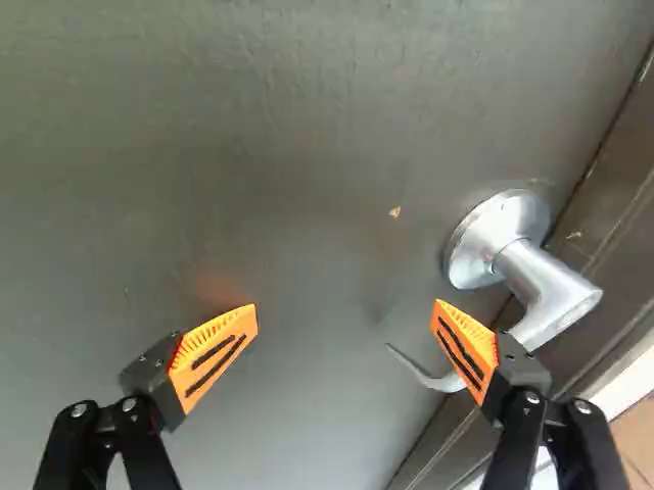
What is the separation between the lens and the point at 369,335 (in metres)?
0.22

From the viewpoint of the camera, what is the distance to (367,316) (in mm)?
205

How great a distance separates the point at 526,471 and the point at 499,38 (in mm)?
186

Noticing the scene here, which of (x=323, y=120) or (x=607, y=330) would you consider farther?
(x=607, y=330)

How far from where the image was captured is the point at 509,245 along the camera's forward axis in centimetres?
17.5

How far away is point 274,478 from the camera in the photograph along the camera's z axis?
0.34 metres

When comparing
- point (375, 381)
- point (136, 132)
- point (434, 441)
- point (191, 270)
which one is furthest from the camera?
point (434, 441)

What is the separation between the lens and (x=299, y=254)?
5.89 inches

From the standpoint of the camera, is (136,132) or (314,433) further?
(314,433)

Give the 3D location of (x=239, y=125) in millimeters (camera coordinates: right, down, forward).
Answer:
(-44, -60, 111)

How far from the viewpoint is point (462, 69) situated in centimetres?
12.2

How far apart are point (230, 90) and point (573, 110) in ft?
0.67

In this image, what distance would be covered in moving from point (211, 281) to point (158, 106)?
0.09 m

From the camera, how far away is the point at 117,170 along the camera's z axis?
0.11m

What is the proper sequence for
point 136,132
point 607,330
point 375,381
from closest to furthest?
1. point 136,132
2. point 607,330
3. point 375,381

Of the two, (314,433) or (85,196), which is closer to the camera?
(85,196)

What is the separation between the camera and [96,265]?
0.392 ft

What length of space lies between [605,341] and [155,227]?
0.31 m

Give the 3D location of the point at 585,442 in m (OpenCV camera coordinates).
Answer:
(0.091, 0.068, 0.084)

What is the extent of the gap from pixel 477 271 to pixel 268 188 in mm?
166

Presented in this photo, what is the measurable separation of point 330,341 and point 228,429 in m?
0.14

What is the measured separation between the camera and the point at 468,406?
12.66 inches

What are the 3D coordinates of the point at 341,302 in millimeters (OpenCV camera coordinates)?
(4, 35, 185)
